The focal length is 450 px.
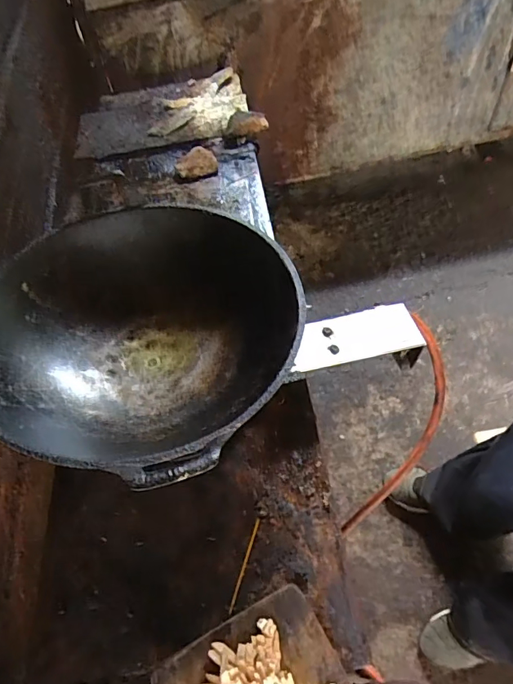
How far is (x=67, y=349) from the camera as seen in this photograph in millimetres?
593

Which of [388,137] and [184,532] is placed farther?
[388,137]

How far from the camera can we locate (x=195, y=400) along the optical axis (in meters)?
0.55

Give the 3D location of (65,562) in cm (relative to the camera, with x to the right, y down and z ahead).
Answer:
(-25.1, 29.0, 57.8)

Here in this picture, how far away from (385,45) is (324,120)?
0.877 ft

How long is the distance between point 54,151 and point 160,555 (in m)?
1.10

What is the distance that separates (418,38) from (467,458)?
51.70 inches

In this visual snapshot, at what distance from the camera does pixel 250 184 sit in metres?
1.00

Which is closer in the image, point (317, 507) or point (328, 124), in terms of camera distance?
point (317, 507)

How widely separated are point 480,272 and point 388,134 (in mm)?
613

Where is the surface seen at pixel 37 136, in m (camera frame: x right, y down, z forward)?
(-0.550, -0.513, 1.136)

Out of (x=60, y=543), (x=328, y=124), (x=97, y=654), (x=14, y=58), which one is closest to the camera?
(x=97, y=654)

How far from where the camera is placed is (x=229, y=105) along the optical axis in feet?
3.83

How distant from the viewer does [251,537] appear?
0.58 meters

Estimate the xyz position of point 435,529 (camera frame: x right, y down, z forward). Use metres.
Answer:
(0.443, 0.468, 1.117)

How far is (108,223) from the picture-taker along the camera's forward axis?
0.63 meters

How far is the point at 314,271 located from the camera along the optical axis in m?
1.62

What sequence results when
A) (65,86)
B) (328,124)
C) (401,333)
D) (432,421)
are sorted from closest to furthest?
(401,333) → (432,421) → (65,86) → (328,124)

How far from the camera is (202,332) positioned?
620 mm

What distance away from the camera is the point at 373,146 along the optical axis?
1.72m

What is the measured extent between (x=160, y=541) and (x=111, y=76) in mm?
1233

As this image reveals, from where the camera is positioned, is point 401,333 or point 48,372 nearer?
point 48,372

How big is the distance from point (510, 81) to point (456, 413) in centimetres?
117.2
